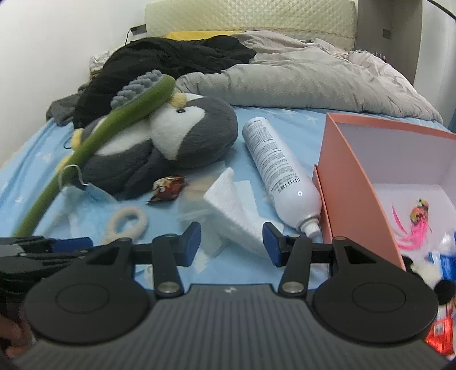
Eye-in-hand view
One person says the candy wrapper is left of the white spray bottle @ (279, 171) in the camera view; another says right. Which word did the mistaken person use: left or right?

right

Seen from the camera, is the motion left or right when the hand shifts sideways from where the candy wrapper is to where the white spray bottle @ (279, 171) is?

right

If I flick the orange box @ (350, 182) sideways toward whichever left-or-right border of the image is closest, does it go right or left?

right

